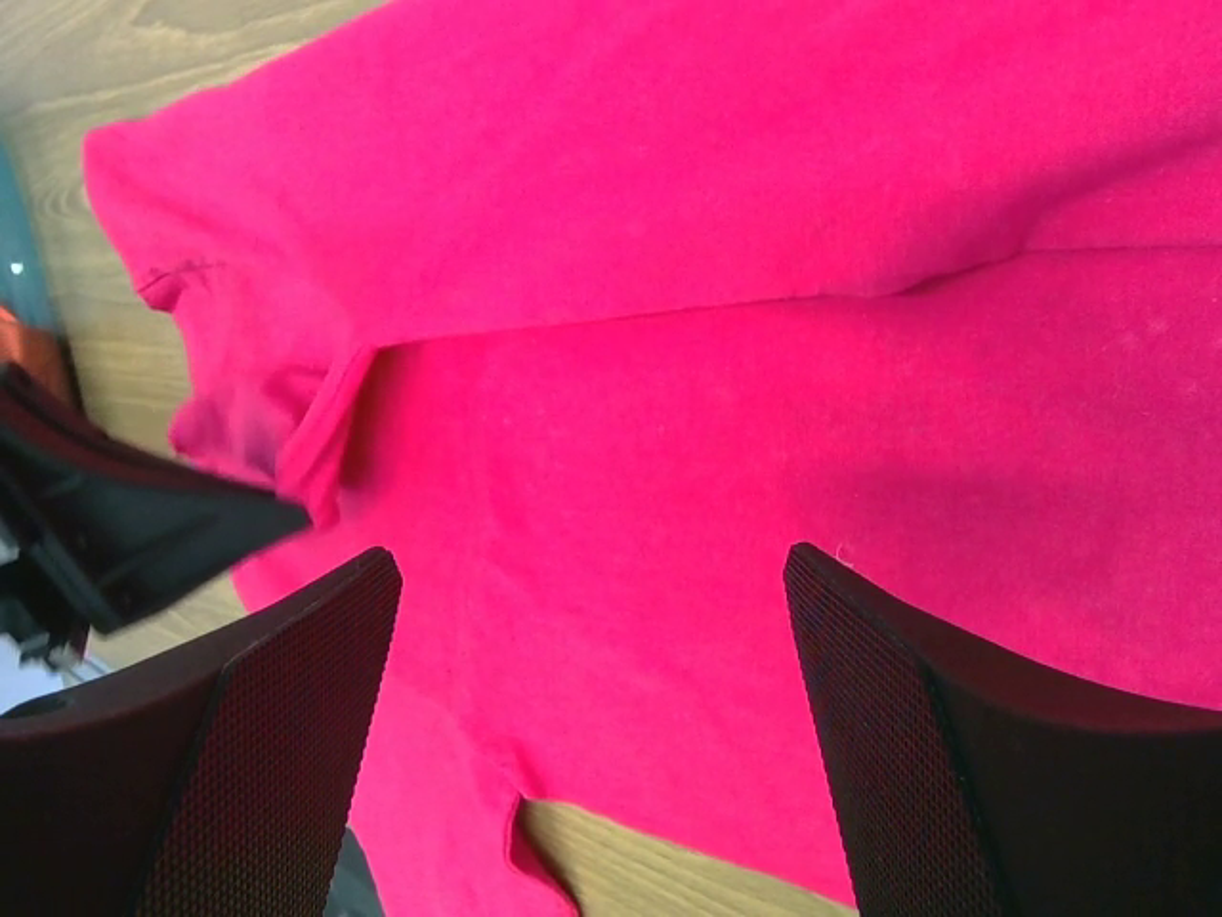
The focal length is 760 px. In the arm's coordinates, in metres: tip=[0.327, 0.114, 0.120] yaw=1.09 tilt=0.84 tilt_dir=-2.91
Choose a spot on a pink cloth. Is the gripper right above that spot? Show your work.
Pink cloth: pixel (892, 243)
Where the gripper would land: (797, 451)
Gap right in the picture ≈ 0.023 m
Gap up in the picture ≈ 0.059 m
Picture right, in the arm's axes = (cos(yaw), sin(yaw)) = (cos(1.09), sin(1.09)) = (0.462, 0.887)
Picture up, in the arm's axes = (-sin(yaw), cos(yaw)) = (-0.887, 0.462)
Move = gap right × picture right + gap up × picture up = 0.023 × (0.462, 0.887) + 0.059 × (-0.887, 0.462) = (-0.042, 0.048) m
Goal = tip + move = (0.327, 0.114) + (-0.042, 0.048) = (0.285, 0.162) m
Distance to move = √((-0.042)² + 0.048²) = 0.064 m
Lined up (within 0.02 m)? 0.064 ≥ 0.02, so no
